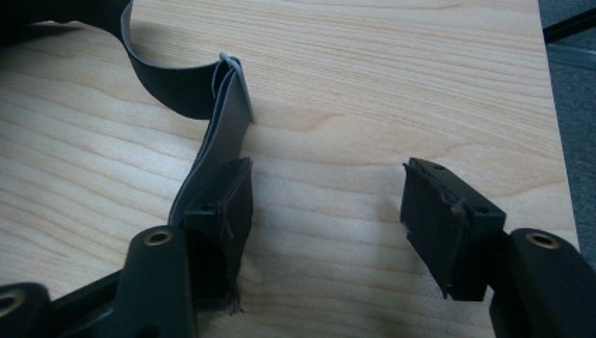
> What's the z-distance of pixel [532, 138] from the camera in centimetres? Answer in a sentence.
It's about 12.6 cm away.
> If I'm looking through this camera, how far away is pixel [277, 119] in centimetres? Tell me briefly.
About 13.2 cm from the camera.
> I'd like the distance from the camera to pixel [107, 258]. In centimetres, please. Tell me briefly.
Maybe 10.3 cm.
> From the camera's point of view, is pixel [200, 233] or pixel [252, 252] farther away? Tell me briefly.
Pixel [252, 252], I'd say.
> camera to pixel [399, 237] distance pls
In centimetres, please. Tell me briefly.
Approximately 10.6 cm.
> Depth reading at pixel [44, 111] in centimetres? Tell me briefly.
Roughly 13.5 cm from the viewpoint.
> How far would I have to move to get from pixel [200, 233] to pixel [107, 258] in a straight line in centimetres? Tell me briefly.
About 5.9 cm apart.
